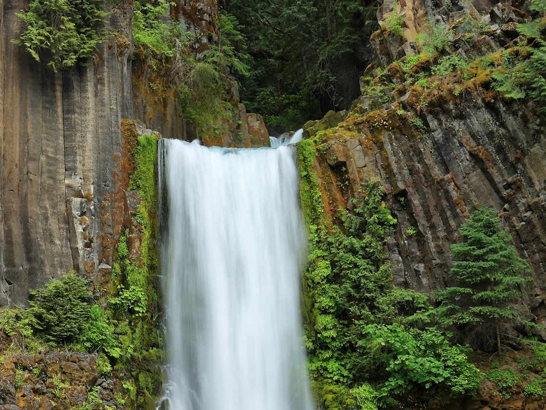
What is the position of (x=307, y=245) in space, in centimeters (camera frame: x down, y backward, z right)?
(99, -2015, 78)

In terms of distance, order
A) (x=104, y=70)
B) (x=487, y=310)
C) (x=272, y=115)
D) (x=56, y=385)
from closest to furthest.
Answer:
(x=56, y=385) < (x=487, y=310) < (x=104, y=70) < (x=272, y=115)

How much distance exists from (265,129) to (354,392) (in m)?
11.8

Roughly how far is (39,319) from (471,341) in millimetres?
9666

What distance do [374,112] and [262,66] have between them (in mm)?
13266

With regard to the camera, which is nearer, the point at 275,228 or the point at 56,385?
the point at 56,385

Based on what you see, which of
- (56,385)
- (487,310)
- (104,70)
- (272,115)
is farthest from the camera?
(272,115)

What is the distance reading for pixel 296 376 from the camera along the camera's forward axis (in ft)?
60.5

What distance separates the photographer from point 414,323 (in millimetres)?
18768

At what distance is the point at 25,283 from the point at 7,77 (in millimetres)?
5381

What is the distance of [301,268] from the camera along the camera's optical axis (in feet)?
65.2

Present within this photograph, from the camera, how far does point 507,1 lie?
2276 centimetres

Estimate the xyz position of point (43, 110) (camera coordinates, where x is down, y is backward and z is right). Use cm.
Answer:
(-243, -2018, -579)

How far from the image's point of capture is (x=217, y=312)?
18.9 meters

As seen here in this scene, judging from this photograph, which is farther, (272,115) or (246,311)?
(272,115)

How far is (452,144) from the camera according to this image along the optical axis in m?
20.9

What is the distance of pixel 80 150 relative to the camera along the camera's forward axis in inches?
789

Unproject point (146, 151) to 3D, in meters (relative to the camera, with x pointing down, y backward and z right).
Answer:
(-1.36, -20.42, -3.18)

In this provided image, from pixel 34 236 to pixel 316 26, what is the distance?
59.4ft

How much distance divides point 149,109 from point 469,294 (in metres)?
9.48

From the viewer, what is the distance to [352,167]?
21.2 meters

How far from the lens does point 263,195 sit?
67.4ft

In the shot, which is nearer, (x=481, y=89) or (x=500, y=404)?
(x=500, y=404)
